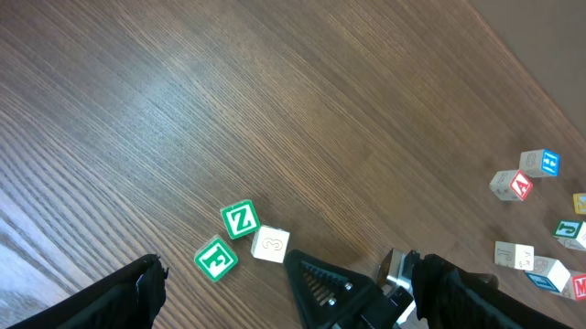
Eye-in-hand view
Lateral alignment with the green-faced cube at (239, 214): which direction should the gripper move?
Left
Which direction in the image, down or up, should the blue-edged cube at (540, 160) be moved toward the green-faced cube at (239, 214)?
Down
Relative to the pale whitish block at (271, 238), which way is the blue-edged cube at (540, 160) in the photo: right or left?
Right
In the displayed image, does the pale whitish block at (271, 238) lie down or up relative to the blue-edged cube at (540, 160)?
Down
